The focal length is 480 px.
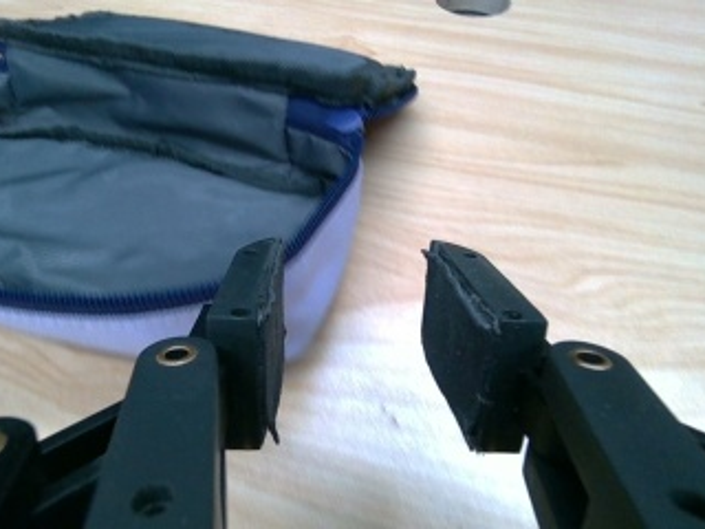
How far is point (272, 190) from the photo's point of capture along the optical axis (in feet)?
0.65

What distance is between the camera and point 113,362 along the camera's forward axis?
157mm

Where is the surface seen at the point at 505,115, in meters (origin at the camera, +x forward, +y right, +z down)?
(0.248, 0.077, -0.075)

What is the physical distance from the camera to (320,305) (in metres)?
0.15

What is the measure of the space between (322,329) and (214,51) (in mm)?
123

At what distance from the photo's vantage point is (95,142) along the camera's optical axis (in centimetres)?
21.6

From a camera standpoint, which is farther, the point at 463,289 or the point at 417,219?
the point at 417,219

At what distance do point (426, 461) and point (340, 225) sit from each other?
0.07 meters

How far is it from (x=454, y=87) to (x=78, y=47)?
187mm

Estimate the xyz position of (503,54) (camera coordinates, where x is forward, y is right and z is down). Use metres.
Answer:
(0.287, 0.088, -0.123)

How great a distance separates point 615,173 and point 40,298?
0.23 metres

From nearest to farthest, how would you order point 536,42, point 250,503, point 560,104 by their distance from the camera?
point 250,503
point 560,104
point 536,42

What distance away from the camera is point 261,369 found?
7.5 cm

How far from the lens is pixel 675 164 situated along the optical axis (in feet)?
0.74

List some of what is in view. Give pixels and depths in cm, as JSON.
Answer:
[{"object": "pouch", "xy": [104, 208], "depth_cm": 18.9}]

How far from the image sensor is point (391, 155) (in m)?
0.23

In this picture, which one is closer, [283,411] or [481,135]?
[283,411]

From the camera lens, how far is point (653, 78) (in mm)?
272
